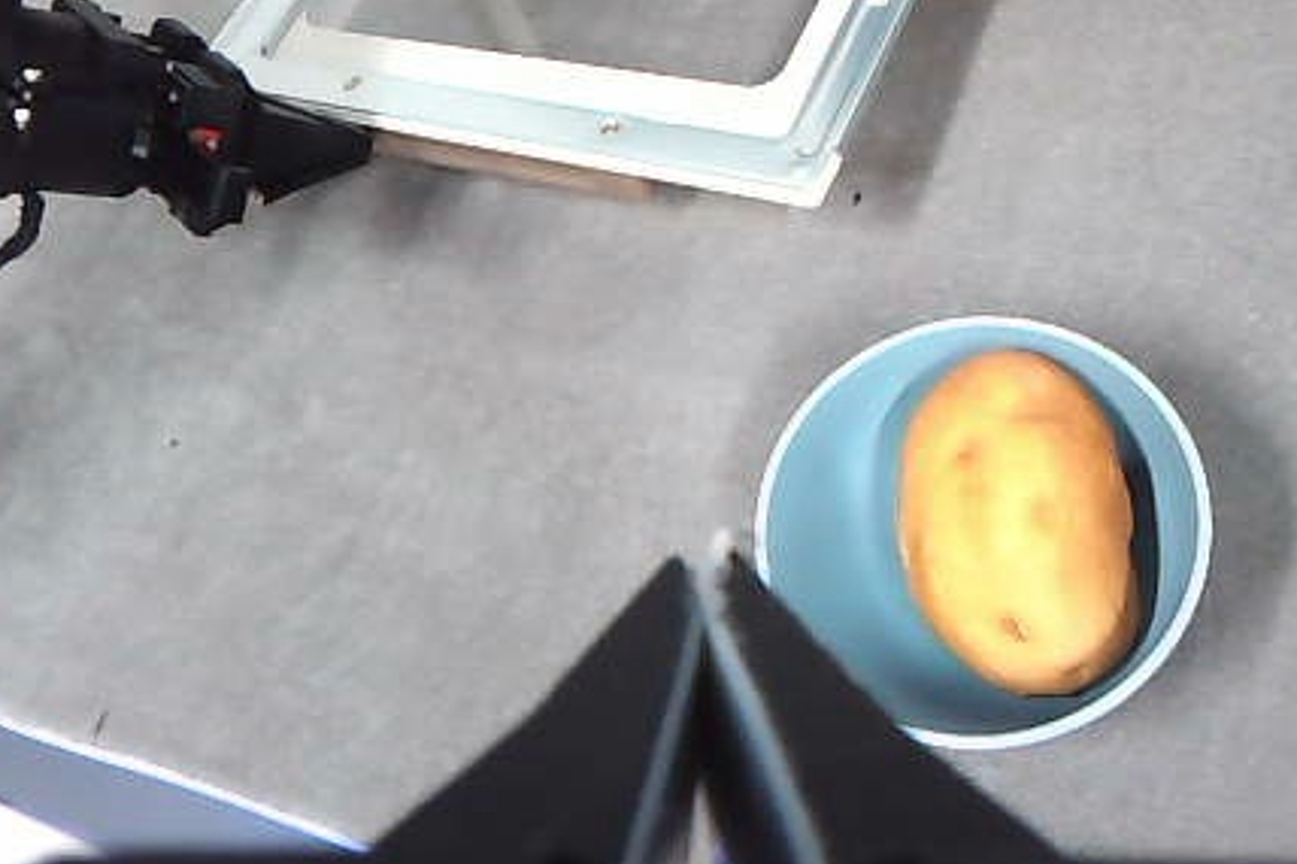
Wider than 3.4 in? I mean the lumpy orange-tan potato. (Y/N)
N
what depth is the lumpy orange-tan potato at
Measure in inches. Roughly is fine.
14 in
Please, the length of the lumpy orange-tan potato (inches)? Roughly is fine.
4 in
